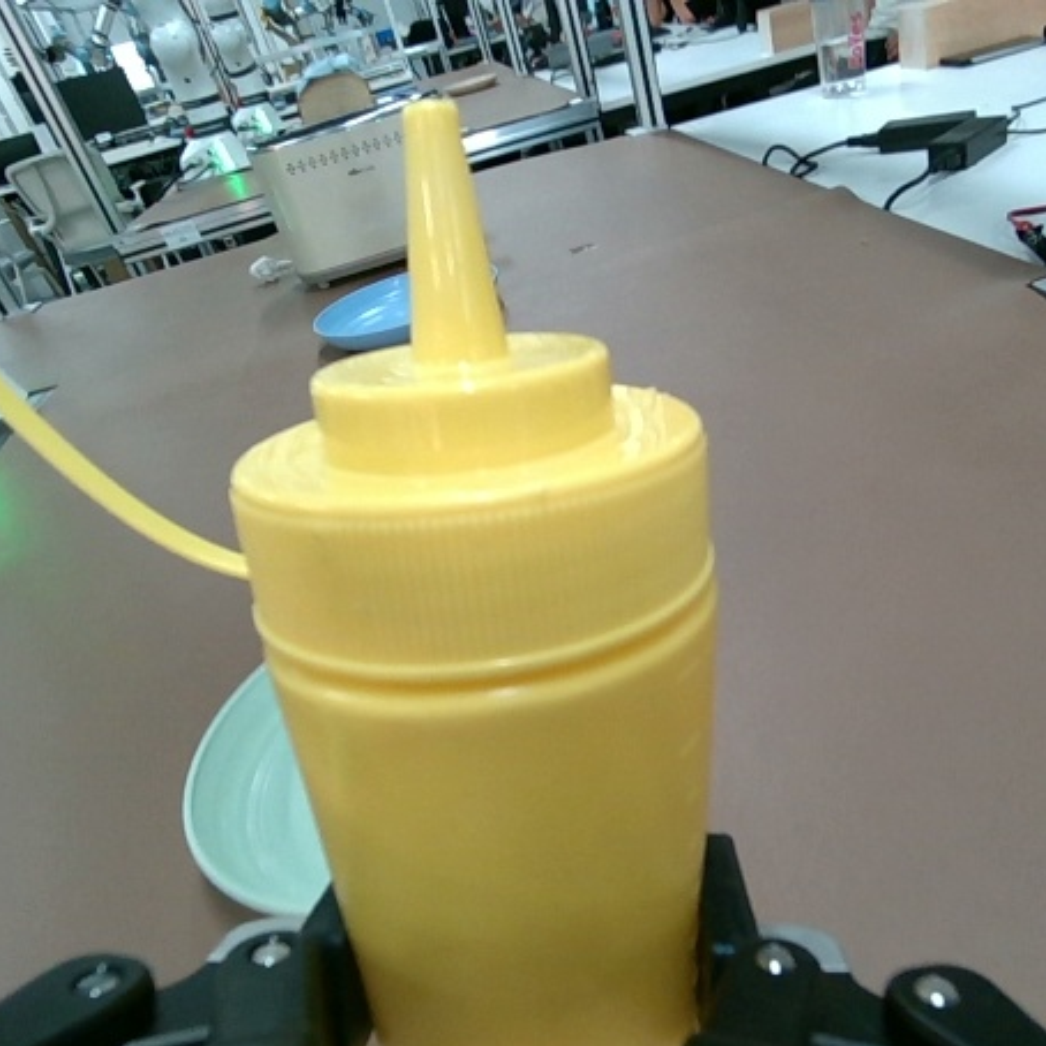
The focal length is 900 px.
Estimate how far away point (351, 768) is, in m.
0.098
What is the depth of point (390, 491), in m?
0.088
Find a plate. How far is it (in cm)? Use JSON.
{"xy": [245, 807], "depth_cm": 36.9}
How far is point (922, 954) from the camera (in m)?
0.266
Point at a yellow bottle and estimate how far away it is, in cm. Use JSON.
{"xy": [480, 554], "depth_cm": 8.7}
